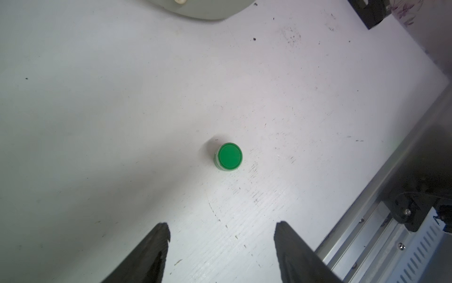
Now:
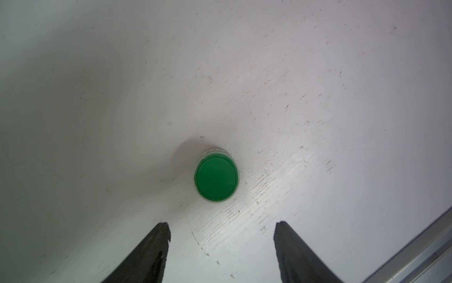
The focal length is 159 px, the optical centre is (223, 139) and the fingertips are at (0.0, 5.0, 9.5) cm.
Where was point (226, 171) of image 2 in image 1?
[235, 151]
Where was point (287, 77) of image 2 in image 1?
[264, 108]
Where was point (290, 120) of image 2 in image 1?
[268, 132]
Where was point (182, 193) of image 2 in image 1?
[204, 175]
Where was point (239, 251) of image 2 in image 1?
[241, 217]
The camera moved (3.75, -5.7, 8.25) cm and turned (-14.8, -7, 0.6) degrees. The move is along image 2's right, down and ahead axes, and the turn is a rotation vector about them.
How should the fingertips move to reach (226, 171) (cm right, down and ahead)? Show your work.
Match in image 1: (235, 151)
Lens distortion: small
With the camera's turn undone = (235, 151) rotated by (14.8, 7, -0.6) degrees = (255, 109)
Shift in y = 109 − 171 = -62 px
Pixels from centre = 109 − 139 = -30 px
Depth = (focal length × move down − pixels from centre × move ahead) / shift = (159 × (-5.7) − (-30) × 8.25) / (-62) = (-906.3 − (-247.5)) / (-62) = -658.8 / (-62) = 10.6 cm
Right of the camera = (x − centre x) × depth / focal length = (226 − 223) × 10.6 / 159 = 0.2 cm
Down from the camera = (y − centre y) × depth / focal length = (171 − 139) × 10.6 / 159 = 2.1 cm
Offset = (right, down, depth) − fingertips = (0.2, 2.1, 10.6) − (0.0, 5.0, 9.5) = (0.2, -2.9, 1.1) cm
Would the fingertips close on that exact spot? no
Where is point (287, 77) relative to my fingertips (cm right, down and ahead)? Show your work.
Match in image 1: (264, 108)
Lens distortion: small
With the camera's turn undone = (264, 108) rotated by (14.8, 7, -0.6) degrees = (290, 59)
Shift in y = 59 − 77 = -18 px
Pixels from centre = 59 − 139 = -80 px
Depth = (focal length × move down − pixels from centre × move ahead) / shift = (159 × (-5.7) − (-80) × 8.25) / (-18) = (-906.3 − (-660)) / (-18) = -246.3 / (-18) = 13.7 cm
Right of the camera ≈ 5.6 cm
Down from the camera ≈ -5.0 cm
Offset = (right, down, depth) − fingertips = (5.6, -5.0, 13.7) − (0.0, 5.0, 9.5) = (5.6, -10.0, 4.2) cm
Would the fingertips close on that exact spot? no
